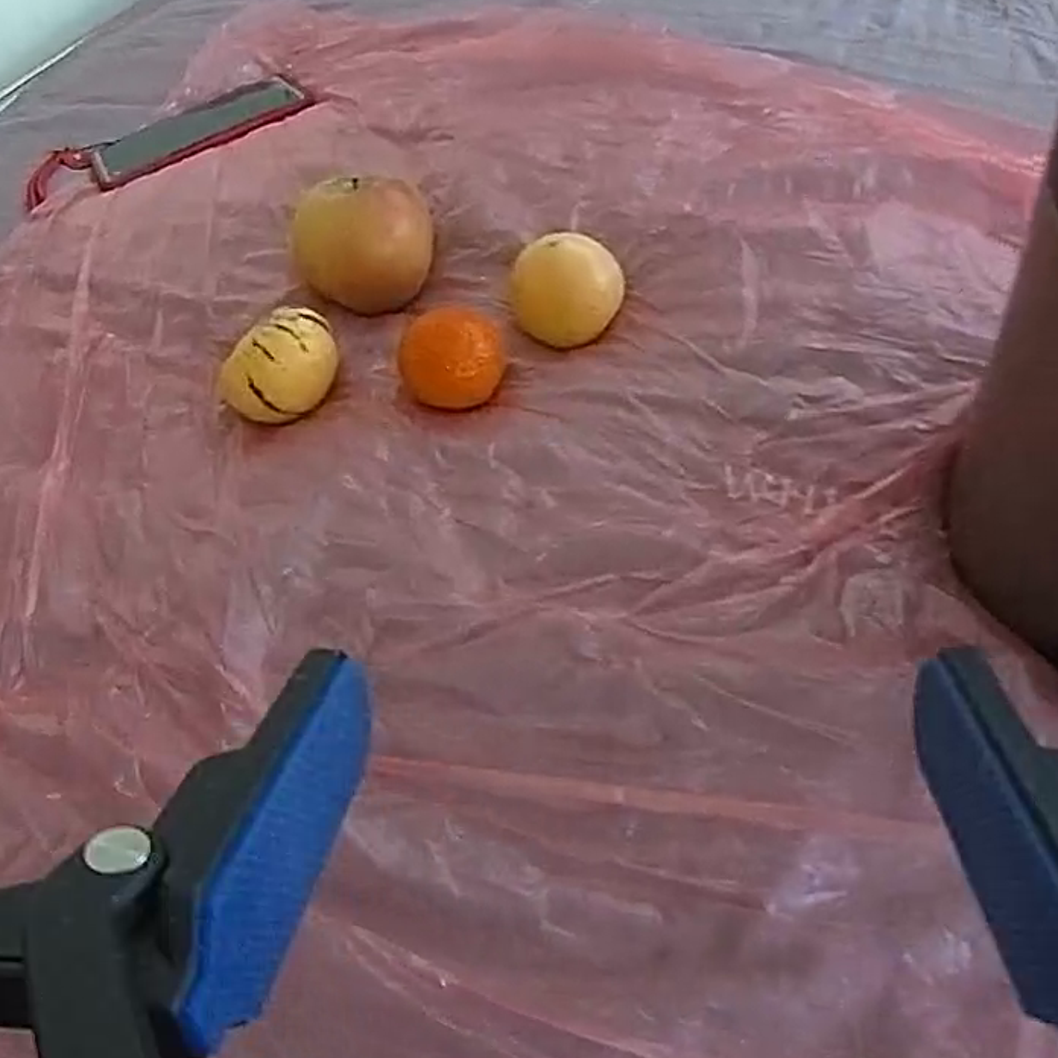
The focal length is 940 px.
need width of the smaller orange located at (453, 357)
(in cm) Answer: 4.6 centimeters wide.
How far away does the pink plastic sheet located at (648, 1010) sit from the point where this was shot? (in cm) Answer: It's roughly 20.8 centimeters from the lens.
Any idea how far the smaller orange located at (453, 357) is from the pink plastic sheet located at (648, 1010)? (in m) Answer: Looks like 0.257 meters.
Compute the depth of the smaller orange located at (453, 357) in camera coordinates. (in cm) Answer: The smaller orange located at (453, 357) sits about 37.7 centimeters away.
